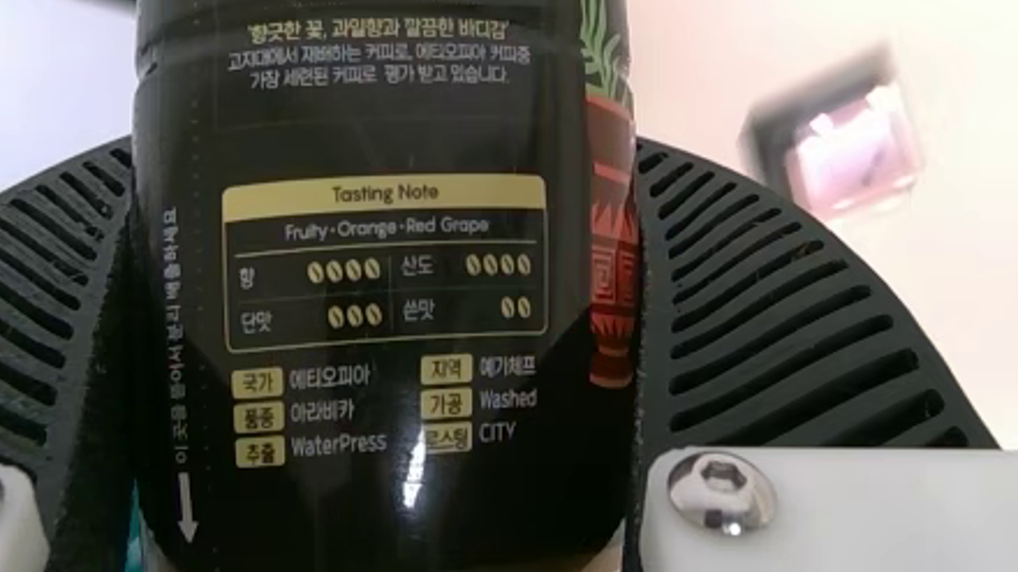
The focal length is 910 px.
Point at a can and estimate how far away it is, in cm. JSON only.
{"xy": [387, 218], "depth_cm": 8.6}
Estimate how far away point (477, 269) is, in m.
0.09
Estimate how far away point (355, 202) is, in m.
0.09
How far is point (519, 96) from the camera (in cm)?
9.1
